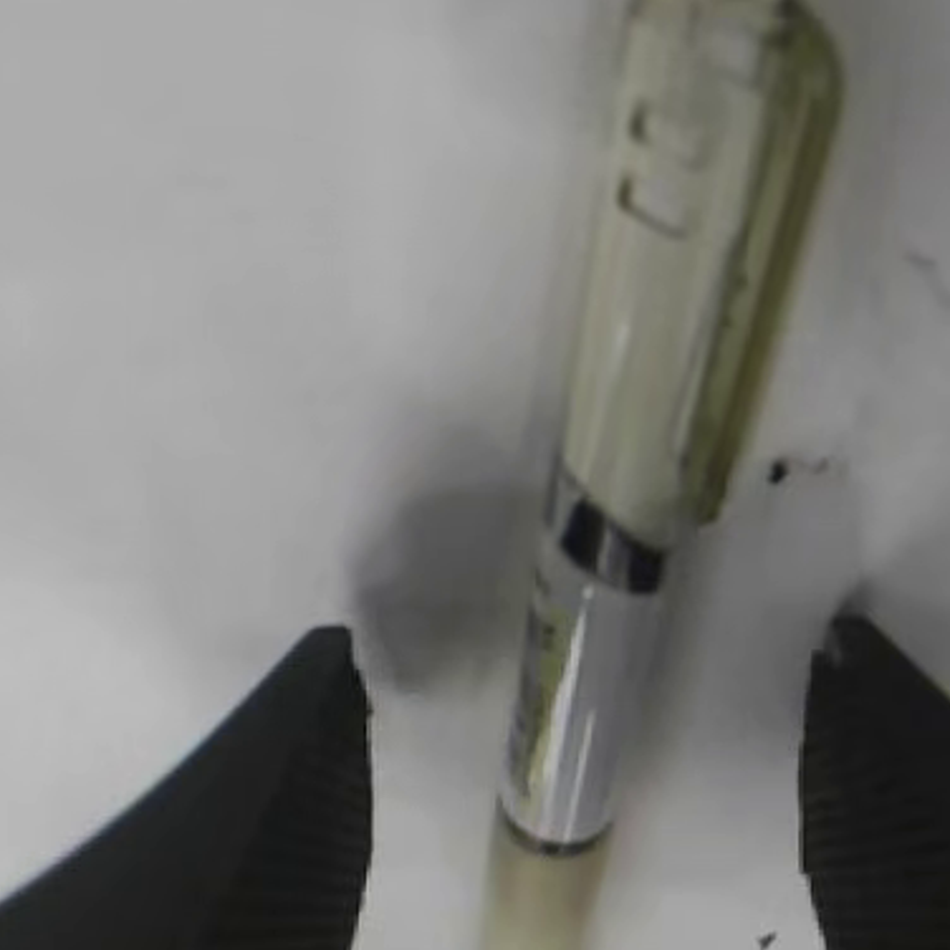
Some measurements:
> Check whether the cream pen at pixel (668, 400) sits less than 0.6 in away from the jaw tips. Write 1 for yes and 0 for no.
0
